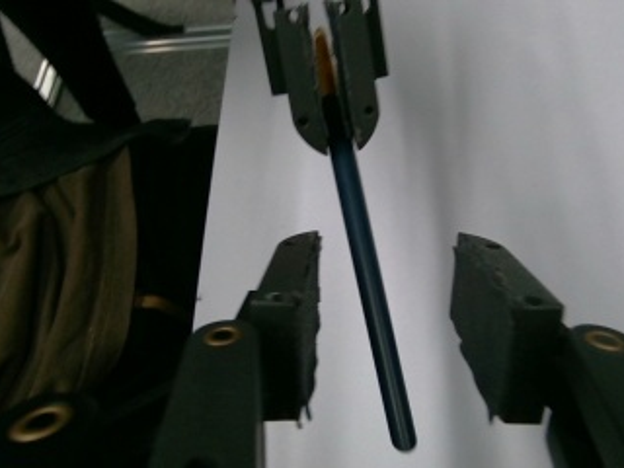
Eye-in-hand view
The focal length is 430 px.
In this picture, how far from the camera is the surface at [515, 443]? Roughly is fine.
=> Maybe 175 mm.
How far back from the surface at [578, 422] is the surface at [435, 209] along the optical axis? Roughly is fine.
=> The surface at [435, 209] is 163 mm farther back.
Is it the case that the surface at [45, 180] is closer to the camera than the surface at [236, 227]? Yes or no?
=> No
